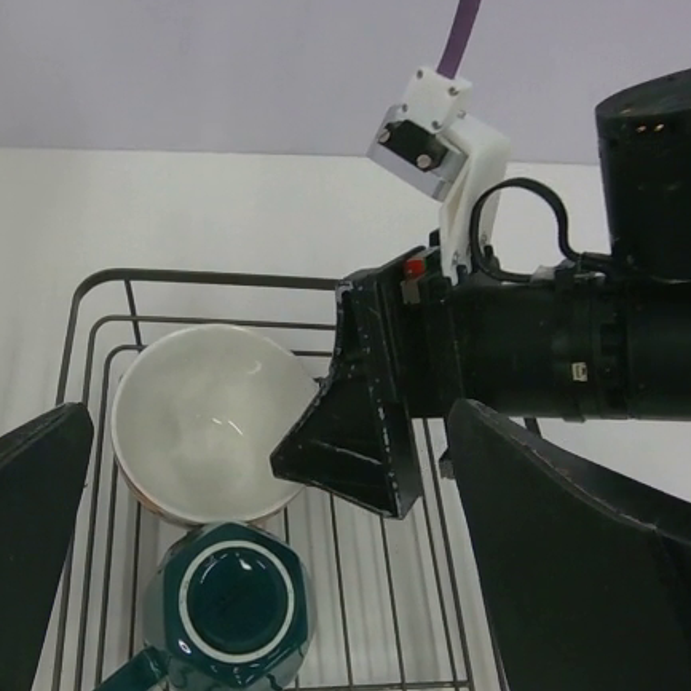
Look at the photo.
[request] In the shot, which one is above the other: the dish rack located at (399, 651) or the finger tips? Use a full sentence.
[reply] In the shot, the finger tips are above the dish rack located at (399, 651).
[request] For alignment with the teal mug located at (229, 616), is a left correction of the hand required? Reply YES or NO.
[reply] YES
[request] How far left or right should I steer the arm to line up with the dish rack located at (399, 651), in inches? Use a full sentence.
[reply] In the left-right direction, the dish rack located at (399, 651) is displaced from the claw by 3.2 in right.
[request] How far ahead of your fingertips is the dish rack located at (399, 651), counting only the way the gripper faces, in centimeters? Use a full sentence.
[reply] The approach depth from the fingertips to the dish rack located at (399, 651) is about 1.4 cm.
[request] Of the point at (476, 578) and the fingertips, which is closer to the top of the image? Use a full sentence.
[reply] The fingertips are nearer the top of the image than the point at (476, 578).
